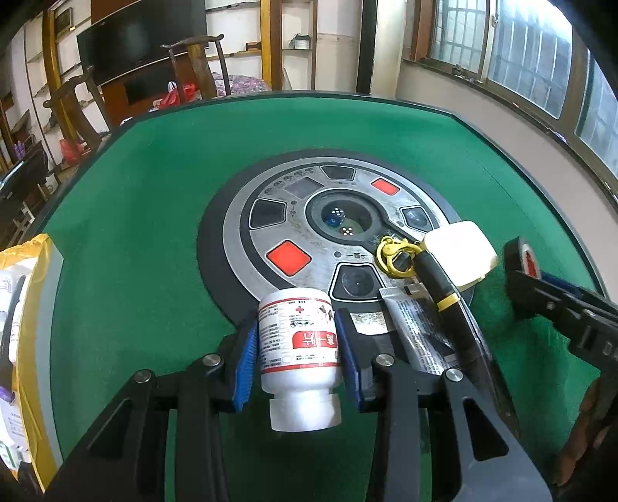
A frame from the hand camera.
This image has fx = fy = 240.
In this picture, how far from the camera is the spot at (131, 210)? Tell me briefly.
Around 194 mm.
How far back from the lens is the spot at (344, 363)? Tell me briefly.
Around 86 mm.
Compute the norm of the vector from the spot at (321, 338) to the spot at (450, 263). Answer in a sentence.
My estimate is 99 mm.
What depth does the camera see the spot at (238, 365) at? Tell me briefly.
About 75 mm.
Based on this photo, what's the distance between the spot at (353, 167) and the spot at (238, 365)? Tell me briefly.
Around 215 mm, point to point.
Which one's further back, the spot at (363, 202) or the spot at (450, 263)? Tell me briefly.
The spot at (363, 202), I'd say.
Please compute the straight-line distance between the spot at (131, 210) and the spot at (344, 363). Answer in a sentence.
I get 230 mm.
